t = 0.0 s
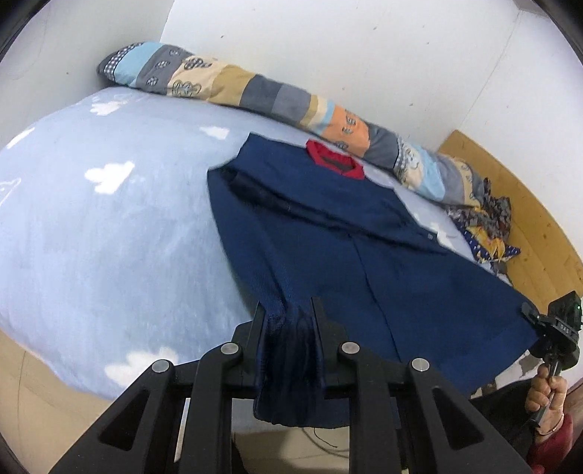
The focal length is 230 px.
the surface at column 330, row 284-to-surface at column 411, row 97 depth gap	78.6 cm
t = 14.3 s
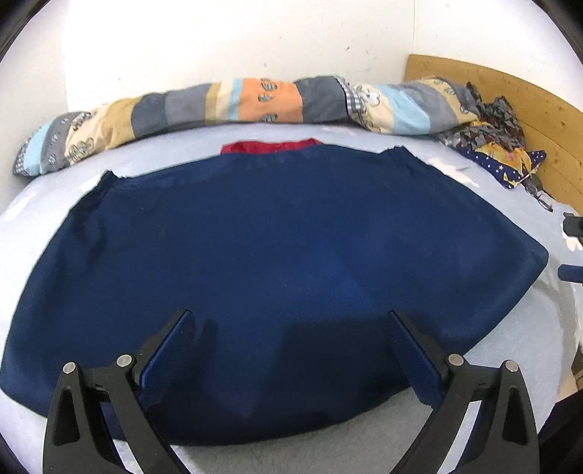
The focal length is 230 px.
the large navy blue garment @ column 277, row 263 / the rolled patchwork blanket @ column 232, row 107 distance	52.8 cm
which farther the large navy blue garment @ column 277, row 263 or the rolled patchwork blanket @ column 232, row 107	The rolled patchwork blanket
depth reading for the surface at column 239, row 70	85.7 cm
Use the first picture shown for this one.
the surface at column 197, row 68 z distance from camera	58.1 cm
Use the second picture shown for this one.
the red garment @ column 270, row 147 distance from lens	34.0 cm
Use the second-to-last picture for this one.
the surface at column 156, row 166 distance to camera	32.9 cm
